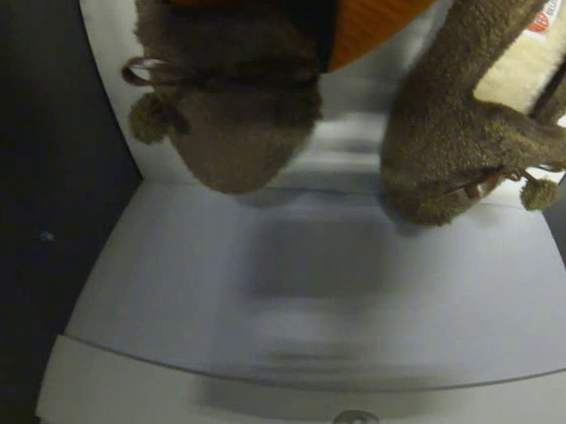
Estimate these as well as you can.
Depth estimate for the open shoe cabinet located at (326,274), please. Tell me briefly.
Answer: 18.9 cm.
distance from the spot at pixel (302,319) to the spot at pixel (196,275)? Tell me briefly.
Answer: Around 6.8 cm.
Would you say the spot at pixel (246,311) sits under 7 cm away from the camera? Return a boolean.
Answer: false
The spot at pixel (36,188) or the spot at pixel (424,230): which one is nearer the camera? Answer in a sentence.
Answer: The spot at pixel (36,188) is nearer.
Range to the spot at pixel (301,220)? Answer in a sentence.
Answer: The spot at pixel (301,220) sits about 22.4 cm away.
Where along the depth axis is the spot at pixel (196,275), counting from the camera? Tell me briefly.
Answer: 18.9 cm or so.
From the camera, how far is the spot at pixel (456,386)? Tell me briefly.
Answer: 12.9 cm from the camera.
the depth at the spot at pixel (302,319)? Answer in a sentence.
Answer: Its depth is about 16.7 cm.
